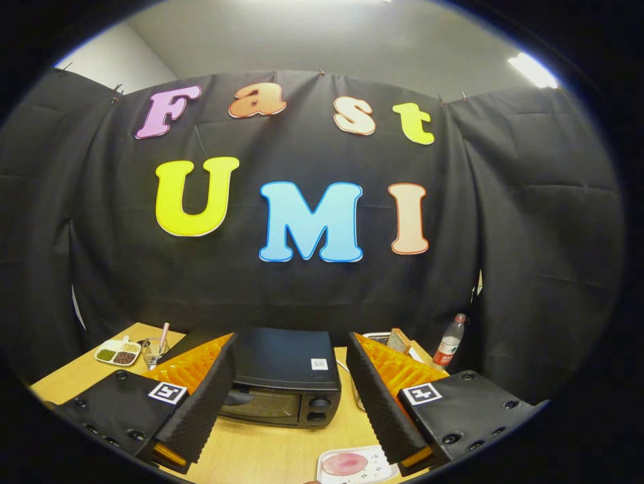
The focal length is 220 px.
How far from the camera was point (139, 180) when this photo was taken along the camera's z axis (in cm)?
58.5

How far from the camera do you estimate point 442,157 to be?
0.800 m

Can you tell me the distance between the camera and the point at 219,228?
660 millimetres

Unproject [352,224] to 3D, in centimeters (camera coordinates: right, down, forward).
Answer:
(10.5, -6.6, 74.0)

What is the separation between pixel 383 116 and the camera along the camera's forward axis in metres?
0.780

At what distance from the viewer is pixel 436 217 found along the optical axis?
31.64 inches

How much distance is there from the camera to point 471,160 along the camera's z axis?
736 millimetres

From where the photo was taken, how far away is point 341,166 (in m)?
0.741

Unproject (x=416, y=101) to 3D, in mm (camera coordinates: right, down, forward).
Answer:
(488, -786, 793)

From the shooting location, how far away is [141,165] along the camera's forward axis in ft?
1.918

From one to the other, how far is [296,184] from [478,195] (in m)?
0.756

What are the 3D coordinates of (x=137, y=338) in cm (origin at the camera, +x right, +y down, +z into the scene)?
(-60.4, 37.4, 46.9)

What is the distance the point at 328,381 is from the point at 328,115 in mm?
944

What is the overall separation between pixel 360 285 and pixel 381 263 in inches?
4.51

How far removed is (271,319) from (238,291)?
0.158 metres

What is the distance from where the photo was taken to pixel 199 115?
2.082ft

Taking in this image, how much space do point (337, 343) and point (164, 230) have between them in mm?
770

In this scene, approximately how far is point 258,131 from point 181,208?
0.417 meters
